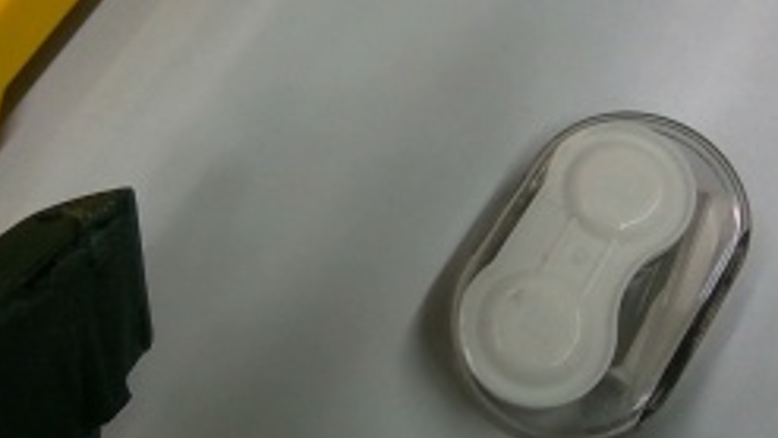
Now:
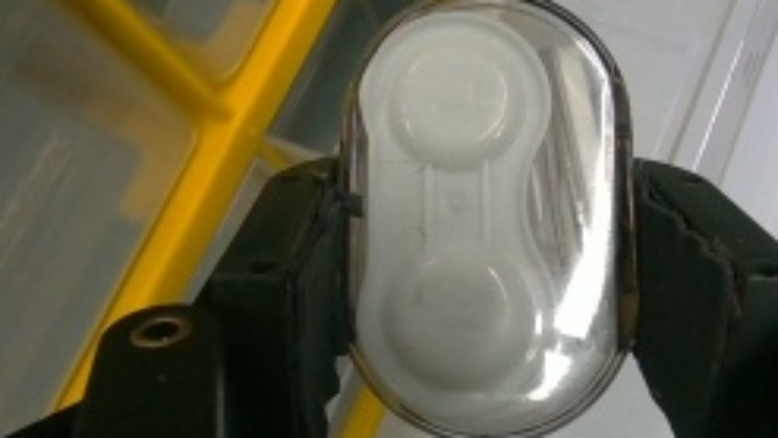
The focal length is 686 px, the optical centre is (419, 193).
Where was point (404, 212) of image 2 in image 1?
moved
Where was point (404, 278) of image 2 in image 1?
moved
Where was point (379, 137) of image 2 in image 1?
moved
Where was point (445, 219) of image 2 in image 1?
moved
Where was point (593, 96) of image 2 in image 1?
moved
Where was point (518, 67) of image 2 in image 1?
moved
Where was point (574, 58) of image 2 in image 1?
moved
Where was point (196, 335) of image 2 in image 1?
on the gripper
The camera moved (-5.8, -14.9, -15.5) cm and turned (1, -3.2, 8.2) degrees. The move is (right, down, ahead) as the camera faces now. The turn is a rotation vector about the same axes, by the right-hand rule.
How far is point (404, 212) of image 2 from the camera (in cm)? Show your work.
Match in image 1: it moved, so can't triangulate
Depth by eye ≈ 9.7 cm
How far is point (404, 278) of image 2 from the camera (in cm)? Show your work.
Match in image 1: it moved, so can't triangulate
Depth by eye ≈ 9.6 cm
